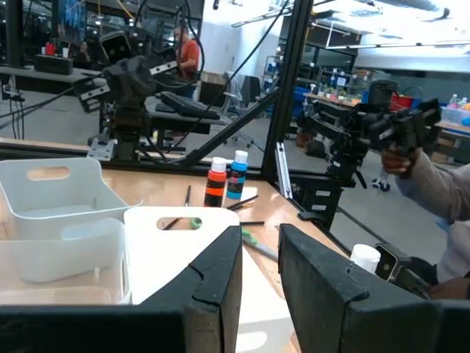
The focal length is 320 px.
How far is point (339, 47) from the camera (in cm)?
448.7
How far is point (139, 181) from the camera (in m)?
0.68
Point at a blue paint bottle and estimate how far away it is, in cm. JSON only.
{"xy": [239, 165], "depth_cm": 65.8}
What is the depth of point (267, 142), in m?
0.81
